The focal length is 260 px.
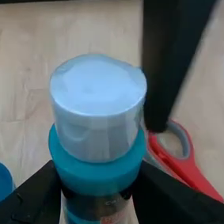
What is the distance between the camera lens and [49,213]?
0.074 m

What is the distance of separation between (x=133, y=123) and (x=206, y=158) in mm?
207

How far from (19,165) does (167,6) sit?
0.202 meters

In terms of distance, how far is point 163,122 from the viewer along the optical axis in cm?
7.7

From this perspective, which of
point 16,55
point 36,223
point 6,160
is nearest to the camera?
point 36,223

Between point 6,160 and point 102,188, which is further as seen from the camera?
point 6,160

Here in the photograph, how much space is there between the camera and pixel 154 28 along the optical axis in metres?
0.082

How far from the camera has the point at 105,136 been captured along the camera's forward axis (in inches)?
2.59

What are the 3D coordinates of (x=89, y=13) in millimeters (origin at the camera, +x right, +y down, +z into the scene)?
(-36, -149, 392)

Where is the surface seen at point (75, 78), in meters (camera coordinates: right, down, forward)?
(-0.010, -0.009, 0.069)

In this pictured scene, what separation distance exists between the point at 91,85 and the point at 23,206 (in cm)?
3.6

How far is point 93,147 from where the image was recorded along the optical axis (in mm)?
68

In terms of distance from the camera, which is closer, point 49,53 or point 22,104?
point 22,104

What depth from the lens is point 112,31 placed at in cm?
36.6

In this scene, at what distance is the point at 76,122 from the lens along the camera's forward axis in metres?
0.063

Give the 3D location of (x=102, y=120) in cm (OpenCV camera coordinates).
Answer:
(-0.2, 0.2, 6.1)

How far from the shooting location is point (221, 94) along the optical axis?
0.307m

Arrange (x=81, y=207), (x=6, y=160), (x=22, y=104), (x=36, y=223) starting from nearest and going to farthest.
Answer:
(x=36, y=223) < (x=81, y=207) < (x=6, y=160) < (x=22, y=104)

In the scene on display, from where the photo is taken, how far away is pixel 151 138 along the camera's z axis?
253 mm

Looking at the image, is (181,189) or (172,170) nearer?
(181,189)

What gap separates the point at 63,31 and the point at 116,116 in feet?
1.077

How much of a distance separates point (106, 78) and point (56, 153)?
0.028 metres
